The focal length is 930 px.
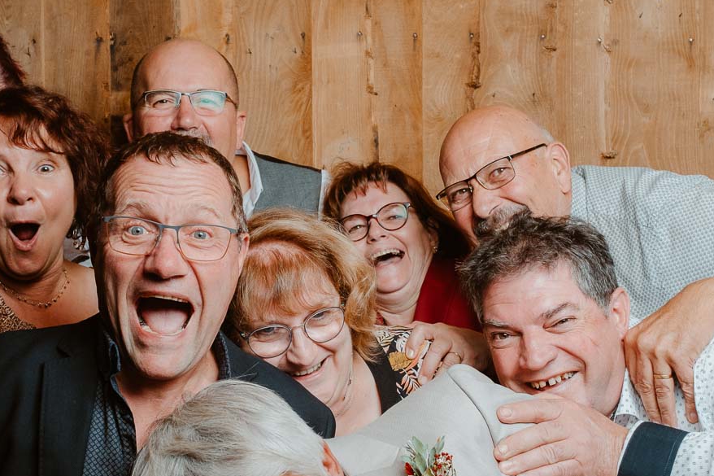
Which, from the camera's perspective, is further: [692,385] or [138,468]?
[692,385]

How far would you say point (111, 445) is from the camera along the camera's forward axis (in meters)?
1.82

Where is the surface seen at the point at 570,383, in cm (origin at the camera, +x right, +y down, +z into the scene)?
(46, 32, 204)

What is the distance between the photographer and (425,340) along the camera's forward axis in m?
2.54

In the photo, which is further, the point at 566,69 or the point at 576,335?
the point at 566,69

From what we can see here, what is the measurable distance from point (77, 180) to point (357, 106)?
1.43 meters

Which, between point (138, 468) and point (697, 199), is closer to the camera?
point (138, 468)

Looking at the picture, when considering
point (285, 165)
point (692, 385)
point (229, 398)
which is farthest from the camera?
point (285, 165)

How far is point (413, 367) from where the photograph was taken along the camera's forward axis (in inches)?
97.8

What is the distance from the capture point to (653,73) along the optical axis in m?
3.51

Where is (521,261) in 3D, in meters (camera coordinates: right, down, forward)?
(0.36, 0.05, 2.07)

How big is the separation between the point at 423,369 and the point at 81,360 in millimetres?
977

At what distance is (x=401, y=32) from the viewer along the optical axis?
11.6ft

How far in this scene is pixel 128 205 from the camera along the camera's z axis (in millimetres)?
1838

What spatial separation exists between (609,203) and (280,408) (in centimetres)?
148

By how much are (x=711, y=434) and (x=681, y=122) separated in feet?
6.44

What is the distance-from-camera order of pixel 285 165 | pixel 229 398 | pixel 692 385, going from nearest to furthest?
pixel 229 398, pixel 692 385, pixel 285 165

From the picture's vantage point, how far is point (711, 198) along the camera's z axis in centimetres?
263

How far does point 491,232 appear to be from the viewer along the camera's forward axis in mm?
2539

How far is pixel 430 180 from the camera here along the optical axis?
360 cm

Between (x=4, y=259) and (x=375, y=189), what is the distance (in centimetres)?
114

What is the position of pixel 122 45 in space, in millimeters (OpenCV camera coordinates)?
(-885, -723, 3470)

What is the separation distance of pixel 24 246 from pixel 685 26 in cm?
251
